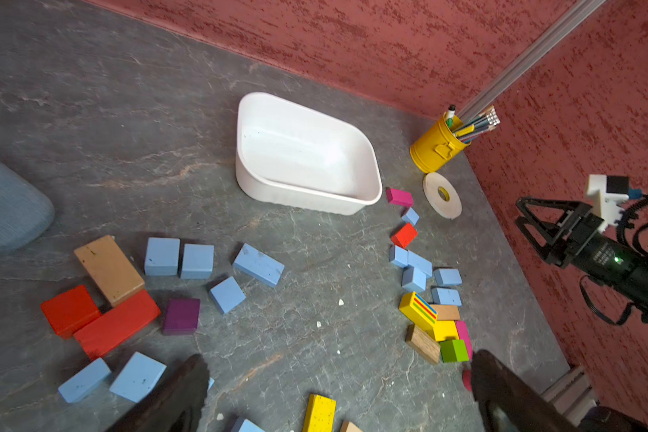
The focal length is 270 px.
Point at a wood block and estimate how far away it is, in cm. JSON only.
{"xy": [116, 277], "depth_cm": 25.5}
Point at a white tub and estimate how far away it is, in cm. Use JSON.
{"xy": [307, 161], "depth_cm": 48.9}
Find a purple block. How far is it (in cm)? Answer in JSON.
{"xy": [182, 313], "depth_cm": 26.9}
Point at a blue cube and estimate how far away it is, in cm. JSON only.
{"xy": [198, 254], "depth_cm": 30.2}
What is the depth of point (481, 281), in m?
0.610
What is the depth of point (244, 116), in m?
0.405
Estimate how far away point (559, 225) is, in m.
0.382
